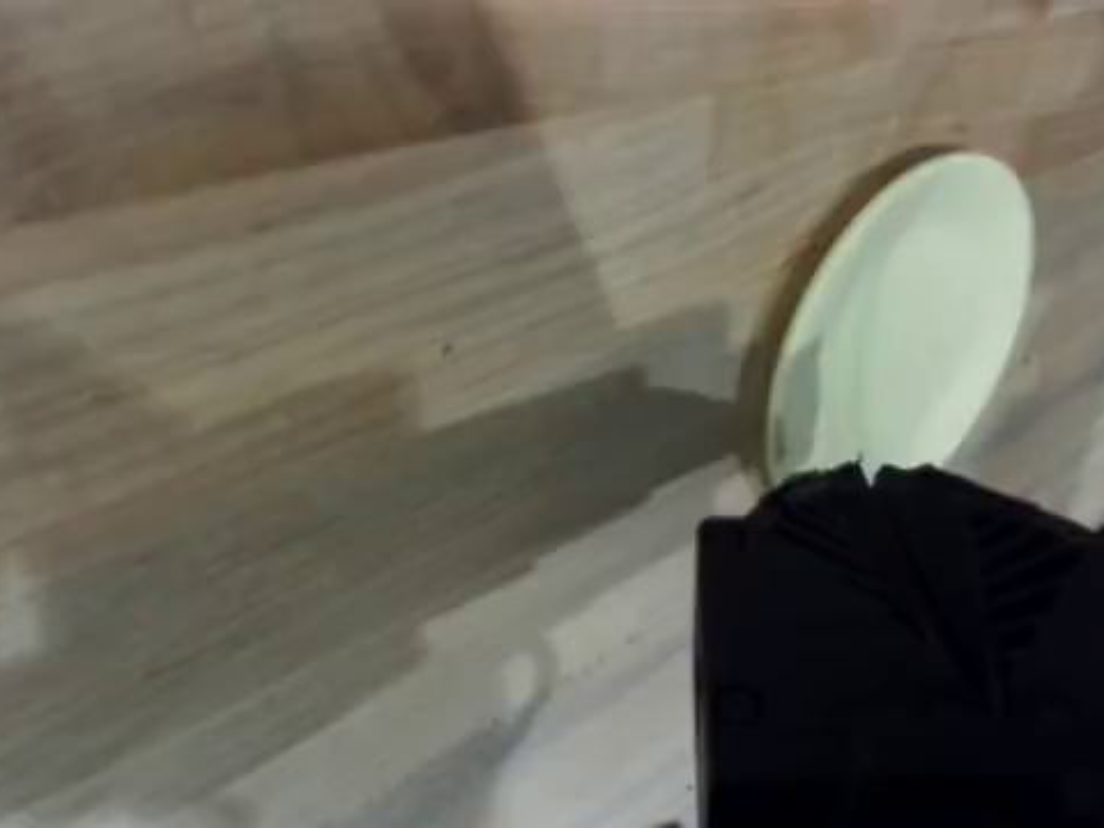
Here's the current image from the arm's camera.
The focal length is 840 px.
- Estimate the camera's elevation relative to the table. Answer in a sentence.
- The lens's height over the table is 13.1 cm.
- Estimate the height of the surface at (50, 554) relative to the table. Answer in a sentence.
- Measured up from the table, the surface at (50, 554) is at 0.0 cm.
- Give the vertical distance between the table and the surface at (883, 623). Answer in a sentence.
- Measured up from the table, the surface at (883, 623) is at 8.7 cm.
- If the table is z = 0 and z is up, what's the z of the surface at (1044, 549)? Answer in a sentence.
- The surface at (1044, 549) is 9.1 cm above the table.
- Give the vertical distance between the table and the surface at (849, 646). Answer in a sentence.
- Relative to the table, the height of the surface at (849, 646) is 8.6 cm.
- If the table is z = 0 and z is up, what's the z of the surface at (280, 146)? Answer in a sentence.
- Relative to the table, the height of the surface at (280, 146) is 0.0 cm.
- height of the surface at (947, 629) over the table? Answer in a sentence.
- Relative to the table, the height of the surface at (947, 629) is 9.2 cm.
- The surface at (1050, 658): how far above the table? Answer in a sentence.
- Relative to the table, the height of the surface at (1050, 658) is 10.4 cm.
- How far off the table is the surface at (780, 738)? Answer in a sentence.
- Relative to the table, the height of the surface at (780, 738) is 9.1 cm.
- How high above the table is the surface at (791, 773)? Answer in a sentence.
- The surface at (791, 773) is 9.5 cm above the table.
